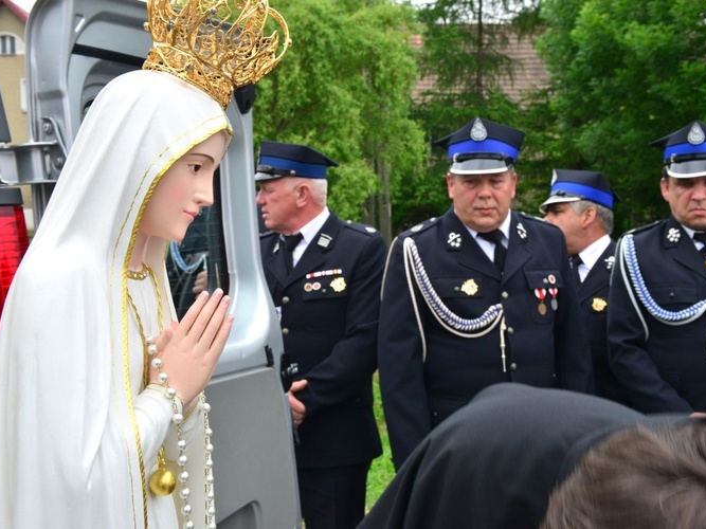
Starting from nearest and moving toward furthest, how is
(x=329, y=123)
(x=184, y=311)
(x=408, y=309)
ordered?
(x=184, y=311) < (x=408, y=309) < (x=329, y=123)

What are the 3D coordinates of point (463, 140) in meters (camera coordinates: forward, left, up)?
(4.58, -0.51, 0.58)

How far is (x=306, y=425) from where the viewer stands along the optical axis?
465 cm

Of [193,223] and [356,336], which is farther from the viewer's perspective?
[356,336]

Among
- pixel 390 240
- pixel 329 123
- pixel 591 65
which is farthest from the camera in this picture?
pixel 390 240

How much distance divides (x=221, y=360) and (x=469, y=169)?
1920 mm

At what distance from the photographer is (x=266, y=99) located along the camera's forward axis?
16641 mm

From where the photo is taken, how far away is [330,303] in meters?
4.65

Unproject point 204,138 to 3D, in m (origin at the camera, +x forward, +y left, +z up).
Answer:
(2.29, 0.34, 0.29)

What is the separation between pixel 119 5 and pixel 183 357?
1.01 m

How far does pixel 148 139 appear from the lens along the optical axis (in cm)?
221

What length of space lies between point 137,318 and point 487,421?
129 cm

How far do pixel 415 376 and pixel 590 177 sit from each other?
2788 millimetres

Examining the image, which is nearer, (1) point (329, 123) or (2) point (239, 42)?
(2) point (239, 42)

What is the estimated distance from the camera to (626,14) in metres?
13.3

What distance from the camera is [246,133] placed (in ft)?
10.5

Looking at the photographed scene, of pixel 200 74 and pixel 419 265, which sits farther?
pixel 419 265

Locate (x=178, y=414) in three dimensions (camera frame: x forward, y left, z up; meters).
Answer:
(2.29, 0.40, -0.35)

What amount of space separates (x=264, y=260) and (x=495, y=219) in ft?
4.03

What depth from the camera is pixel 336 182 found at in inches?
710

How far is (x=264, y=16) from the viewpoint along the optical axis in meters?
2.48

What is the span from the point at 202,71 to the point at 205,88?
41 mm

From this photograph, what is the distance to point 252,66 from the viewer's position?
2.47 meters
